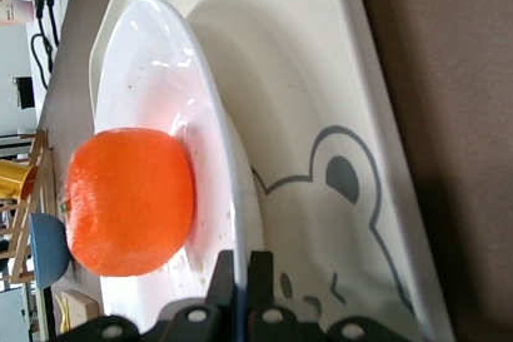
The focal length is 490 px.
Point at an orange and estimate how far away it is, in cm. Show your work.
Position in the image: (129, 177)
Edge pixels: (129, 128), (129, 274)
Size in the image = 274 - 128 = 146 px
Physical size ≈ 6.8 cm
Depth = focal length × physical size / size in the image = 490 × 6.8 / 146 = 22.8 cm
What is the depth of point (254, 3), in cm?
19.6
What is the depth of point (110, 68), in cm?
26.2
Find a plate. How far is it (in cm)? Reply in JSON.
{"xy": [157, 83], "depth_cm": 25.1}
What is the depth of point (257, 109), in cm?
20.0
